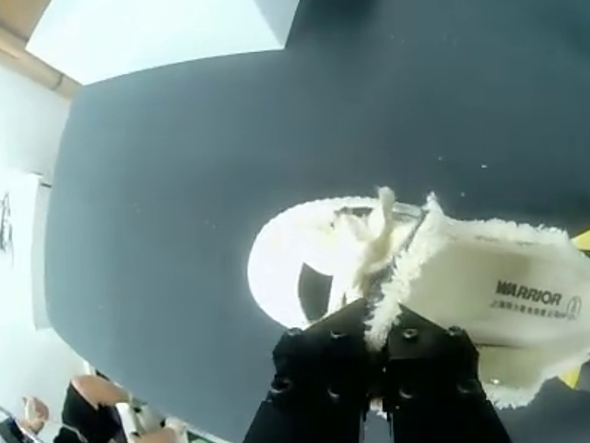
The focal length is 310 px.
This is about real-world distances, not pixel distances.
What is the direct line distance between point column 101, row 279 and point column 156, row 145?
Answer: 16.5 centimetres.
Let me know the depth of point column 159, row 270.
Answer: 28.9 centimetres.
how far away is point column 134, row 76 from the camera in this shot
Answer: 37.8 centimetres.
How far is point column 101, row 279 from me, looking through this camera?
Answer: 30.6 centimetres.
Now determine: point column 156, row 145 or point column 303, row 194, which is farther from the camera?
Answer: Point column 156, row 145.
